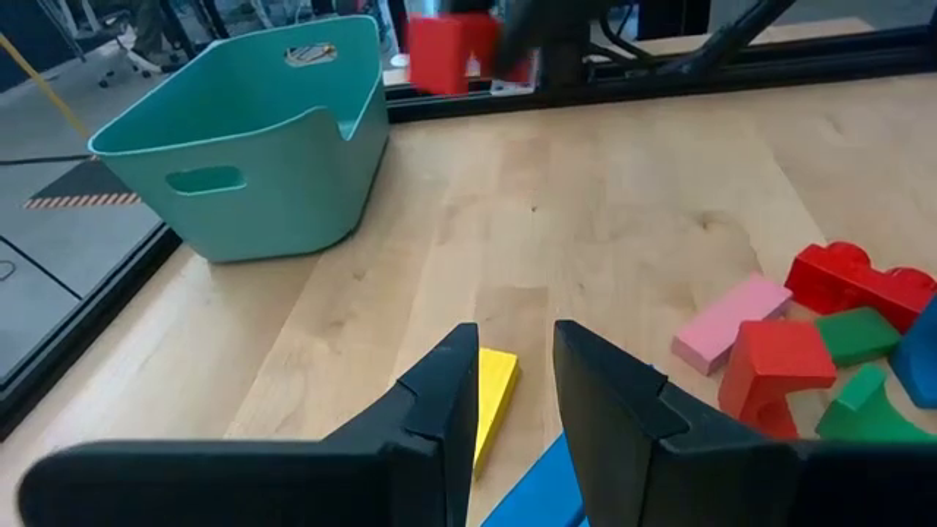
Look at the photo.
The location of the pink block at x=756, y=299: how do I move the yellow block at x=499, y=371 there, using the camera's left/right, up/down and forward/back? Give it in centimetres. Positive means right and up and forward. +15.0, +4.0, +0.7
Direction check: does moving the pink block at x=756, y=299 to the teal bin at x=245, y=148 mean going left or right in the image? left
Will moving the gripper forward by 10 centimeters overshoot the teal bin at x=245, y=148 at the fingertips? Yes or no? no
